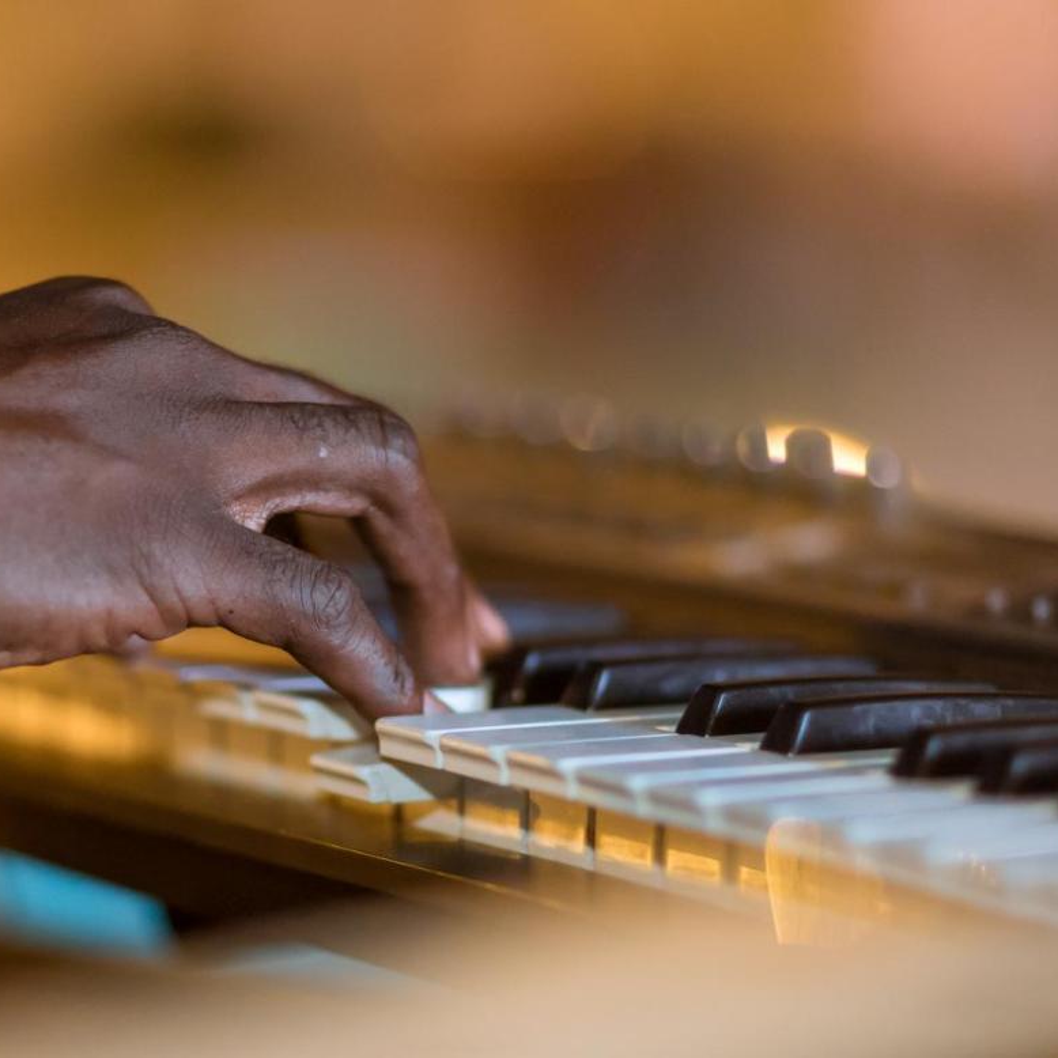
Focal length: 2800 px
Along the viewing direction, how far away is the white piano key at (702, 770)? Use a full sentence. The distance between the camera and the white piano key at (702, 770) comes out to 24.0 in.
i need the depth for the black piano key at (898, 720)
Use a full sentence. The camera sees the black piano key at (898, 720) at a depth of 25.3 in.
